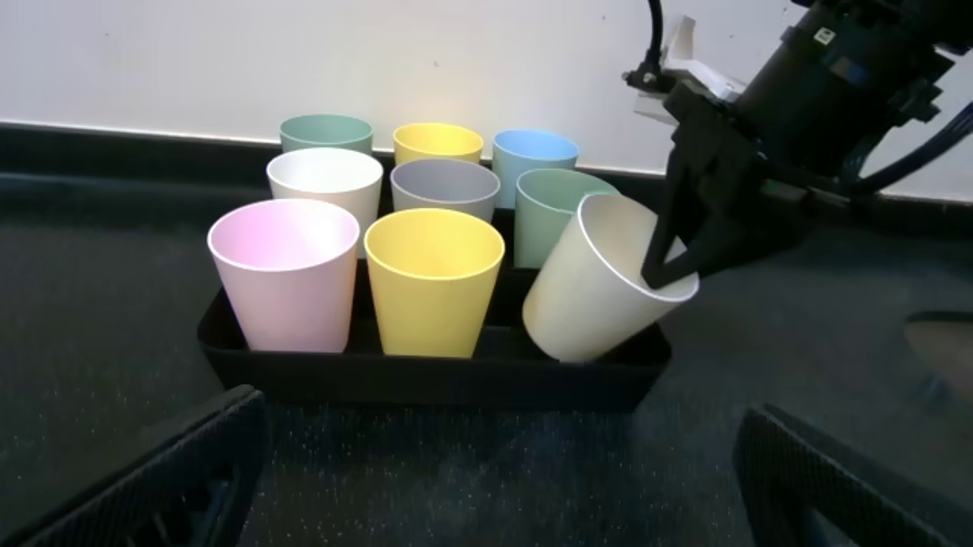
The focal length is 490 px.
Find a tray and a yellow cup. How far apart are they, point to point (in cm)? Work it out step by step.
Tray: pixel (511, 379), depth ≈ 27.2 cm
Yellow cup: pixel (434, 248), depth ≈ 29.3 cm
Difference across the image ≈ 8.6 cm
Depth difference = 29.3 - 27.2 = 2.1 cm
Total distance = √(difference across the image² + depth difference²) = √(8.6² + 2.1²) = 8.9 cm
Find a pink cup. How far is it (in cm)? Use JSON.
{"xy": [282, 240], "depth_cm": 28.7}
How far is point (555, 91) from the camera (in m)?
0.45
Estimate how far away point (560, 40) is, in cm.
42.5
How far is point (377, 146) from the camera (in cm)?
47.2
